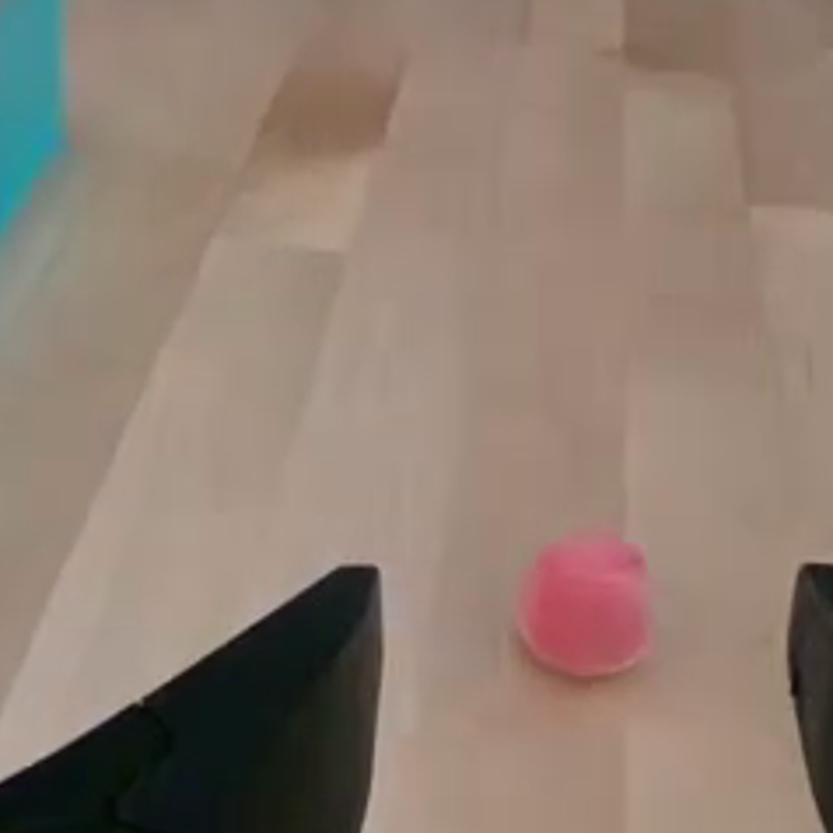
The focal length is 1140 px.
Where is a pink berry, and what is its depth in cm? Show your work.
Position in the image: (582, 603)
Opposite edges: (584, 537), (584, 677)
Size in pixels = 677 - 537 = 140 px
Physical size ≈ 3.2 cm
Distance = focal length · physical size / size in pixels = 1140 · 3.2 / 140 = 26.1 cm
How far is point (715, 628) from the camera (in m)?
0.283
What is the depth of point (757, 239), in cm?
40.7
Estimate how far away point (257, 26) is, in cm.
50.2
